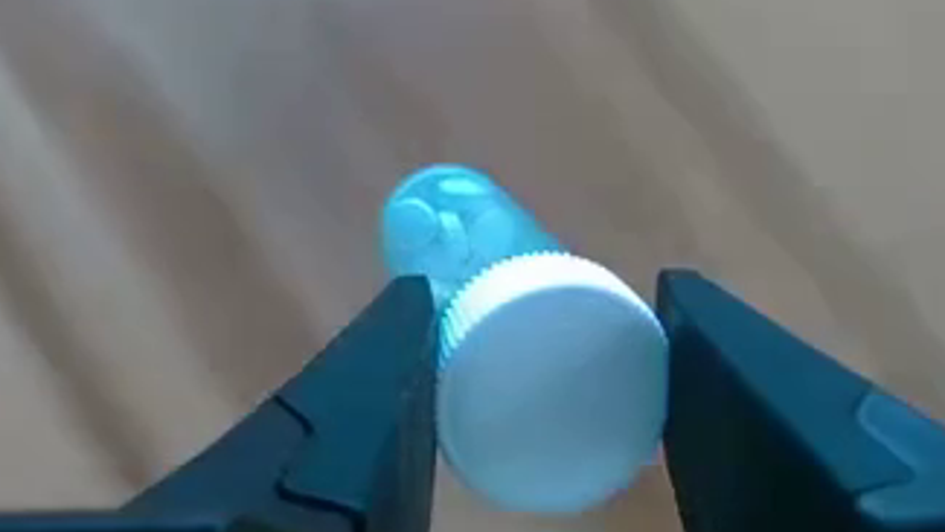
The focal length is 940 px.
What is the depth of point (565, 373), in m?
0.095
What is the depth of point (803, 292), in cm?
33.4
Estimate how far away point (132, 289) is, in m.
0.329
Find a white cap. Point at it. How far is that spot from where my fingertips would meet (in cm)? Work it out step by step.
Where the fingertips would meet: pixel (549, 316), depth ≈ 10.9 cm
White cap: pixel (553, 344), depth ≈ 9.4 cm
Forward = object depth − fingertip depth = 9.4 − 10.9 = -1.5 cm
Right of the fingertips ≈ -0.1 cm
Down from the fingertips ≈ 0.0 cm
Straight-line distance = √(forward² + right² + down²) = √((-1.5)² + (-0.1)² + 0.0²) = 1.5 cm
